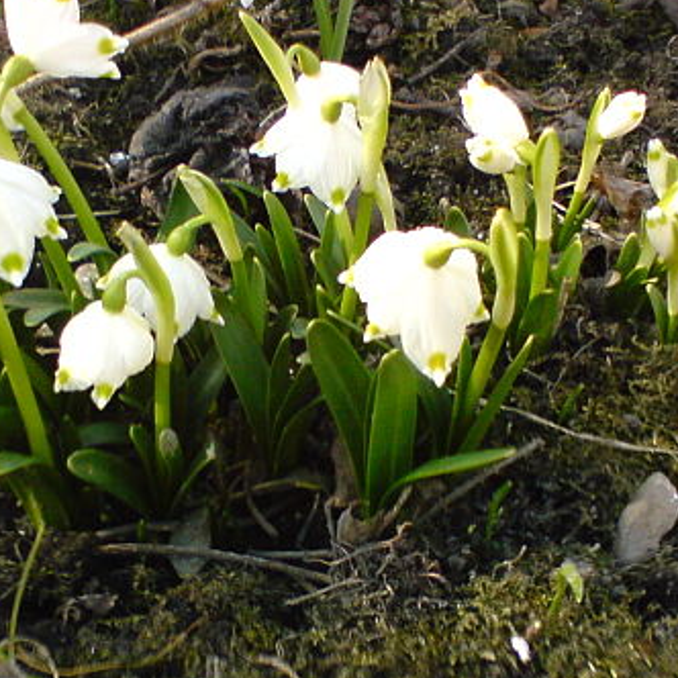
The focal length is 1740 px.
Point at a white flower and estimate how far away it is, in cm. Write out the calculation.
Pixel: (419, 295)
Edges: (384, 233), (454, 362)
Size in the image = √((454 - 384)² + (362 - 233)²) = 147 px
Physical size ≈ 2.9 cm
Depth = focal length × physical size / size in the image = 1740 × 2.9 / 147 = 34.3 cm
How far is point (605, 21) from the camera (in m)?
0.521
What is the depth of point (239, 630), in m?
0.365
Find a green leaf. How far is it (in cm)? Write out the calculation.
Pixel: (342, 386)
Edges: (323, 321), (362, 493)
Size in the image = √((362 - 323)² + (493 - 321)²) = 176 px
Physical size ≈ 3.7 cm
Depth = focal length × physical size / size in the image = 1740 × 3.7 / 176 = 36.6 cm
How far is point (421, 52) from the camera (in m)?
0.513
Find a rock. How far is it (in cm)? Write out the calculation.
Pixel: (646, 519)
Edges: (621, 566), (668, 478)
Size in the image = √((668 - 621)² + (566 - 478)²) = 100 px
Physical size ≈ 2.2 cm
Depth = focal length × physical size / size in the image = 1740 × 2.2 / 100 = 38.3 cm
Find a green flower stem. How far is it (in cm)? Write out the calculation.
Pixel: (162, 325)
Edges: (133, 227), (160, 450)
Size in the image = √((160 - 133)² + (450 - 227)²) = 225 px
Physical size ≈ 4.4 cm
Depth = focal length × physical size / size in the image = 1740 × 4.4 / 225 = 34.0 cm
